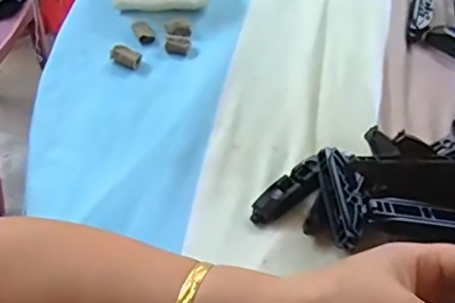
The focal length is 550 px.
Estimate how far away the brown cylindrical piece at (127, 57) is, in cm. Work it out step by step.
Opposite edges: (110, 50), (140, 63)
True size ≈ 3.0 cm
Apparent size = sqrt((140 - 110)^2 + (63 - 50)^2) = 33 px
Distance from the camera = focal length * true size / apparent size = 550 * 3.0 / 33 = 50.0 cm
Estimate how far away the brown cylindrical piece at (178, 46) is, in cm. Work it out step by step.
Opposite edges: (164, 45), (191, 45)
True size ≈ 2.5 cm
Apparent size = 191 - 164 = 27 px
Distance from the camera = focal length * true size / apparent size = 550 * 2.5 / 27 = 50.9 cm
